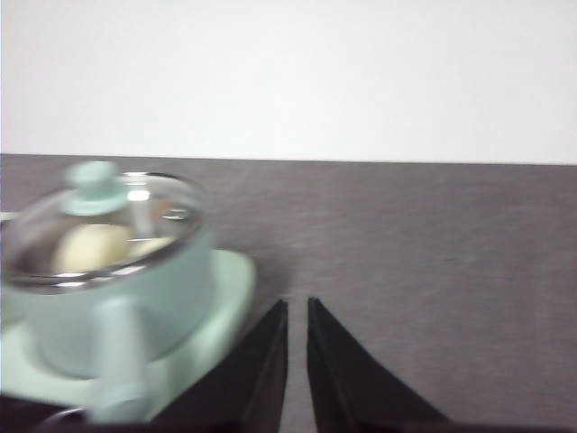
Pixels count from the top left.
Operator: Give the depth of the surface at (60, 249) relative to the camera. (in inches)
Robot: About 13.0 in
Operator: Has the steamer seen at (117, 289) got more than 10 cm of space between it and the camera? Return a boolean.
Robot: True
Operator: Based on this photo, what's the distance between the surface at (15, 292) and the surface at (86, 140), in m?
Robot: About 0.682 m
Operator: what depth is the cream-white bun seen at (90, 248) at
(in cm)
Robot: About 32.4 cm
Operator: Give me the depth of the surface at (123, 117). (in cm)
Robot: About 81.3 cm
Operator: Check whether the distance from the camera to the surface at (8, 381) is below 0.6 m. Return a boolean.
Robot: True
